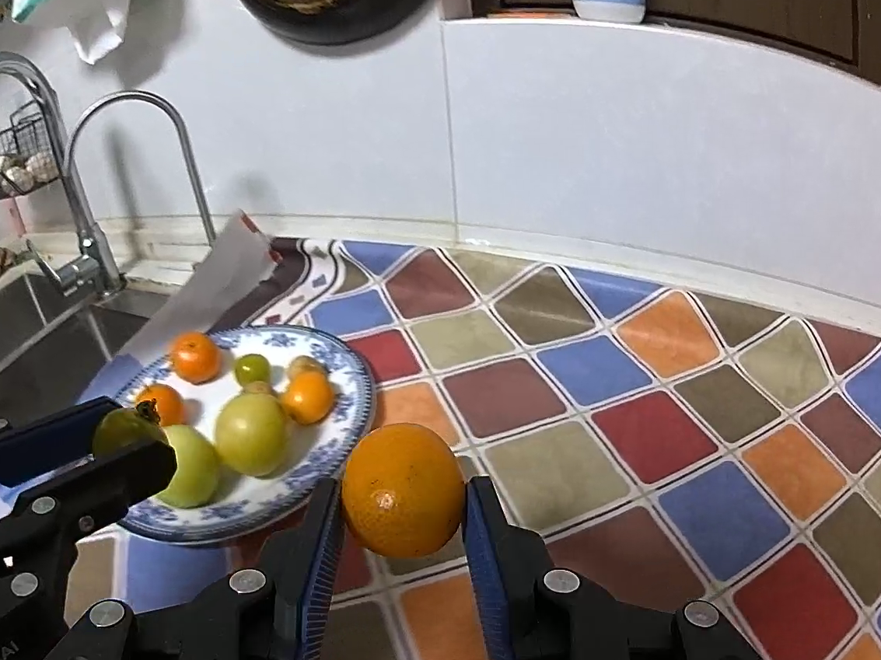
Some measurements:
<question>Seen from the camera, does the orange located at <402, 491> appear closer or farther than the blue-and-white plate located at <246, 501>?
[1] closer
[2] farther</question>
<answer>[1]</answer>
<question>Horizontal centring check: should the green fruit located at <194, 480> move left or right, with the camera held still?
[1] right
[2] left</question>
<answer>[1]</answer>
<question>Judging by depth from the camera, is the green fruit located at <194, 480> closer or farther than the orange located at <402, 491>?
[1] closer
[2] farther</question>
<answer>[2]</answer>
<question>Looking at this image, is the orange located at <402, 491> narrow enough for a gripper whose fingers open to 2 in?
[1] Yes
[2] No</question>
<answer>[1]</answer>
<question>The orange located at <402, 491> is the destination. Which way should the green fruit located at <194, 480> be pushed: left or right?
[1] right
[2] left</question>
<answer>[1]</answer>
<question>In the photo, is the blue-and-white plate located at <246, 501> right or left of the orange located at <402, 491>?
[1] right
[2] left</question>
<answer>[2]</answer>
